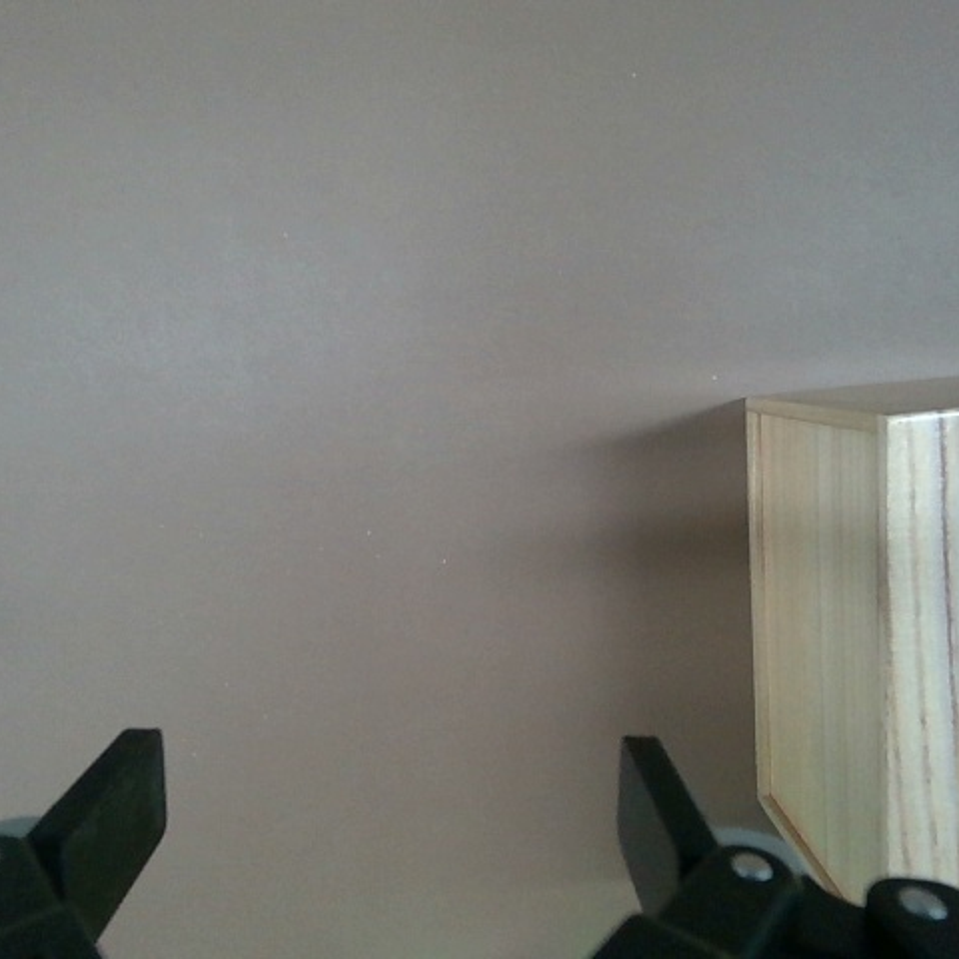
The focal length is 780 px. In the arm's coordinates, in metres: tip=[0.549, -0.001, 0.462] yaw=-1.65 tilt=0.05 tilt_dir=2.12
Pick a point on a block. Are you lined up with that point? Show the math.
Block: pixel (912, 504)
Spot straight below the gripper: (451, 498)
Gap right in the image ≈ 0.249 m
Gap up in the image ≈ 0.021 m
Image right, in the arm's axes = (cos(yaw), sin(yaw)) = (cos(-1.65), sin(-1.65)) = (-0.079, -0.997)
Image up, in the arm's axes = (-sin(yaw), cos(yaw)) = (0.997, -0.079)
Move = gap right × image right + gap up × image up = 0.249 × (-0.079, -0.997) + 0.021 × (0.997, -0.079) = (0.001, -0.250) m
New position = tip + move = (0.549, -0.001) + (0.001, -0.250) = (0.550, -0.251) m
Length of the move = √(0.001² + (-0.250)²) = 0.250 m
Lined up (within 0.02 m)? 0.250 ≥ 0.02, so no
